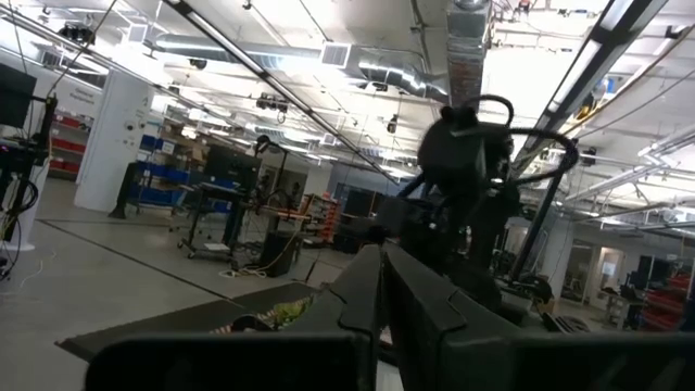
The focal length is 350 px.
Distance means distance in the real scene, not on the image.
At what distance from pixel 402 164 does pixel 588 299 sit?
11.549 feet

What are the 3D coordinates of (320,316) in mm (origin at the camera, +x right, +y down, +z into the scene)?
(-5, 21, 64)

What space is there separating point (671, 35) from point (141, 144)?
22.898 ft

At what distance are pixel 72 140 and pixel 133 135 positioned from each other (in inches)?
40.43

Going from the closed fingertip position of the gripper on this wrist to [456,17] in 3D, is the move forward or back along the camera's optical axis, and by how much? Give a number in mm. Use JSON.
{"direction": "forward", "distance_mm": 2886}

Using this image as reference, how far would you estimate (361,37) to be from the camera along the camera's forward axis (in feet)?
13.964

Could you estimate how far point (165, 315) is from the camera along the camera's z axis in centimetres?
304.3

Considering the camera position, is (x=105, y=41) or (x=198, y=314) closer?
(x=198, y=314)

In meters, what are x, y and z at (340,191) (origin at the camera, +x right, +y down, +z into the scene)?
(-0.184, -0.129, 6.375)

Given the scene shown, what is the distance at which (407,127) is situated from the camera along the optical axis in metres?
6.049

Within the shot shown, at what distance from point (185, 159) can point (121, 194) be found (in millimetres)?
1155

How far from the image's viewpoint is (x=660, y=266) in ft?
16.860

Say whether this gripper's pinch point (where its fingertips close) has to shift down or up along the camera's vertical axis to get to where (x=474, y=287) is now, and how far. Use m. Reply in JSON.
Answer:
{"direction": "down", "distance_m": 0.066}

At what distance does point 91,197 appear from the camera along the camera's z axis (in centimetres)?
544.9

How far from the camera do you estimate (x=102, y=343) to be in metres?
2.400

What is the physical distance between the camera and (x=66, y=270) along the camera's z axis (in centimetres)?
345.0

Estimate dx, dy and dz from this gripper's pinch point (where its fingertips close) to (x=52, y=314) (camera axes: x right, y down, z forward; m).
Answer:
(-2.247, 0.849, 2.502)

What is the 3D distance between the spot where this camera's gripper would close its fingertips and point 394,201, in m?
0.251

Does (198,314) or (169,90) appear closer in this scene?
(198,314)

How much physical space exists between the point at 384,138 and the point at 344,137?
28.02 inches

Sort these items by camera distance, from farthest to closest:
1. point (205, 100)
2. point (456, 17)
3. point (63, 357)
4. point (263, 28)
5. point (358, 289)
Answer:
point (205, 100), point (263, 28), point (456, 17), point (63, 357), point (358, 289)

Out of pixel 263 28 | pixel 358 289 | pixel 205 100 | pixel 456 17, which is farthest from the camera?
pixel 205 100

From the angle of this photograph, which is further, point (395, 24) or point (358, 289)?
point (395, 24)

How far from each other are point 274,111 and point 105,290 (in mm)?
4086

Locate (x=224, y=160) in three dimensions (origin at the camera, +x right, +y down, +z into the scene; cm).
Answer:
(-194.9, -59.6, 541.5)

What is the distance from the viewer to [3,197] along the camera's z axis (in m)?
2.721

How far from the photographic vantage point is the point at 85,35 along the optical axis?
541.6cm
